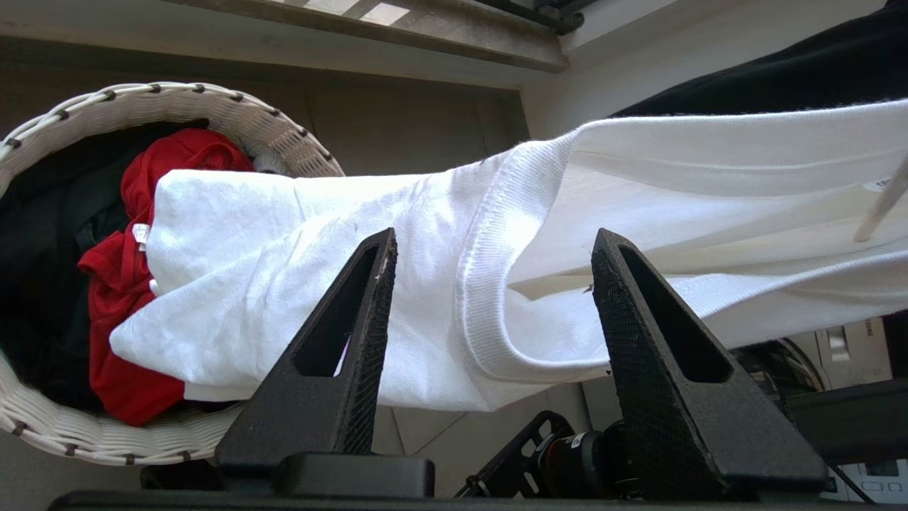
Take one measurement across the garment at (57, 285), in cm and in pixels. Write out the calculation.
Real size ≈ 24.3 cm
Opposite edges: (22, 381), (114, 132)
Size in pixels = √((114 - 22)² + (381 - 132)²) = 265 px
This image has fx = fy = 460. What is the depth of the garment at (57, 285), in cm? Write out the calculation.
Depth = focal length · real size / size in pixels = 460 · 24.3 / 265 = 42.2 cm
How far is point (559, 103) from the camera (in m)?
1.380
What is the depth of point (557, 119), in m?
1.394
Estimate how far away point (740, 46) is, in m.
1.045
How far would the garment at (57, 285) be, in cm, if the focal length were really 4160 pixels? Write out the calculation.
Depth = focal length · real size / size in pixels = 4160 · 24.3 / 265 = 381.5 cm
